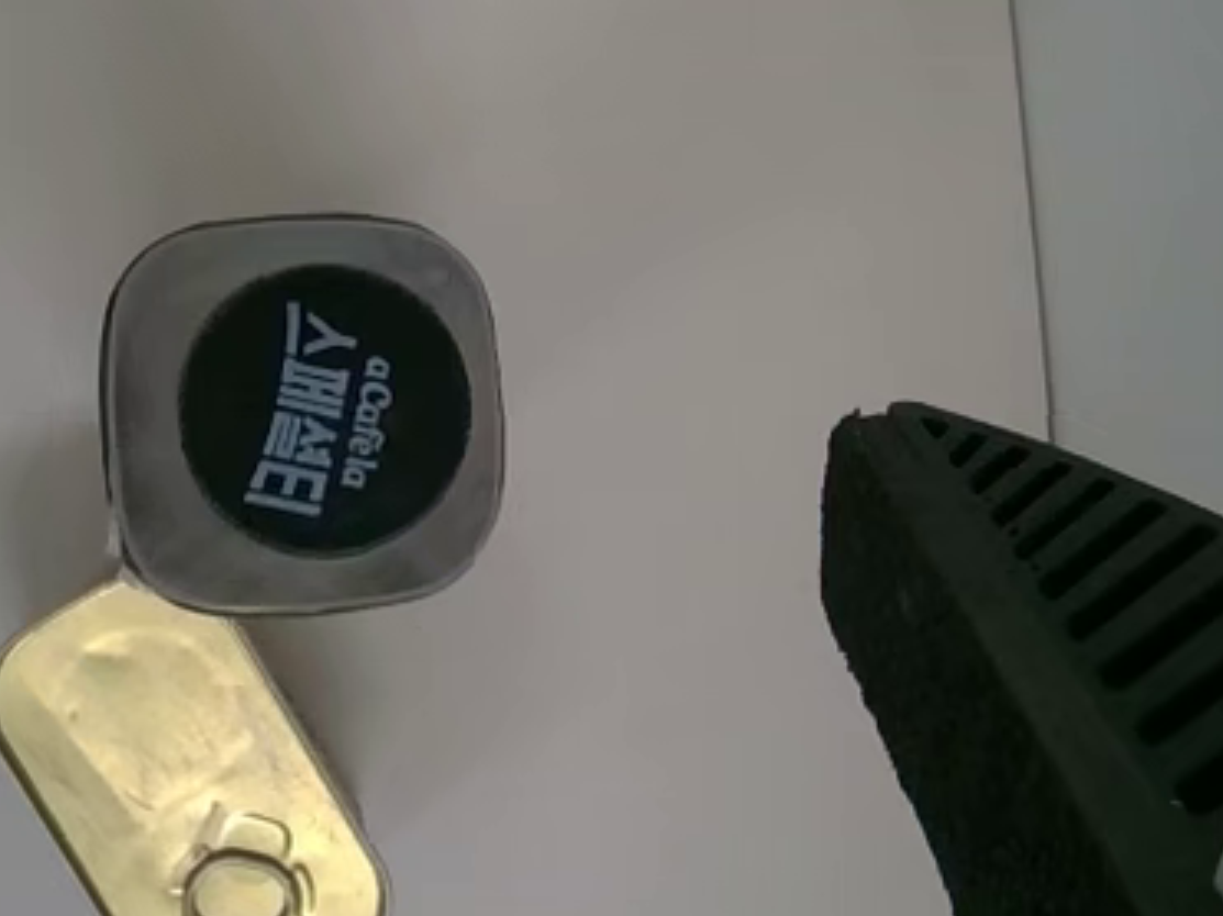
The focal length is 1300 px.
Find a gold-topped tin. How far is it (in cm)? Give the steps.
Location: (182, 805)
Edge pixels: (77, 869), (298, 733)
Span in pixels = √((298 − 77)² + (869 − 733)²) = 259 px
Physical span ≈ 5.4 cm
Distance = focal length × physical span ÷ span in pixels = 1300 × 5.4 ÷ 259 = 27.1 cm
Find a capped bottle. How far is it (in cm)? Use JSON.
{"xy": [301, 416], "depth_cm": 16.8}
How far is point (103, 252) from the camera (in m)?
0.324
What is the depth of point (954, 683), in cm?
8.7
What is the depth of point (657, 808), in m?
0.343
